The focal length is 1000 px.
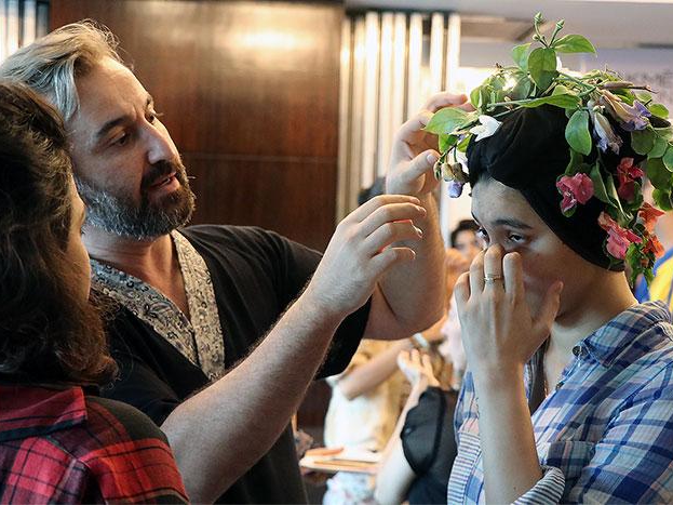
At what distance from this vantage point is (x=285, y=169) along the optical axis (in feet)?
19.9

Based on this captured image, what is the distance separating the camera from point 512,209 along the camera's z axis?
1.49 m

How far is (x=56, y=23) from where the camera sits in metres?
5.76

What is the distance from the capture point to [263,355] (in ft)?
5.31

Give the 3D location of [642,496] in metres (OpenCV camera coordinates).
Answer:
(0.40, 0.32, 1.32)

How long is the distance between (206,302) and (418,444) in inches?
39.9

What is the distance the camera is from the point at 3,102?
1122mm

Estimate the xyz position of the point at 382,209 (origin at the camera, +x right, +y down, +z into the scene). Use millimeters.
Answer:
(71, -66, 1526)

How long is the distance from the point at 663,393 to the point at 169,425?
77 cm

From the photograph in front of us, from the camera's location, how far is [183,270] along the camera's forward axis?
1.95 metres

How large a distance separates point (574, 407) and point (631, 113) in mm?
440

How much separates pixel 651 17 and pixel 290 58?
2.25m

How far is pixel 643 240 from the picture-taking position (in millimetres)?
1548

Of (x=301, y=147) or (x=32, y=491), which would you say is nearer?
(x=32, y=491)

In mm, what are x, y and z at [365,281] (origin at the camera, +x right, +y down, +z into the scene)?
(44, 44, 1525)

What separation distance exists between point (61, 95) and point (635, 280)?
1.09 m

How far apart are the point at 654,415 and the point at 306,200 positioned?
481 cm

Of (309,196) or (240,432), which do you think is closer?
(240,432)

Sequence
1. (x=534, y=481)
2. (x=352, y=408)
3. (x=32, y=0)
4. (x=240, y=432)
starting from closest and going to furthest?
1. (x=534, y=481)
2. (x=240, y=432)
3. (x=352, y=408)
4. (x=32, y=0)

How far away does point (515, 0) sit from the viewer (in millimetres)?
6040

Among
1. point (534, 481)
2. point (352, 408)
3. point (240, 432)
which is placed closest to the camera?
point (534, 481)

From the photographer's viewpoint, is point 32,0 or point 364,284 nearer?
point 364,284

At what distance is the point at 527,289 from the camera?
151cm
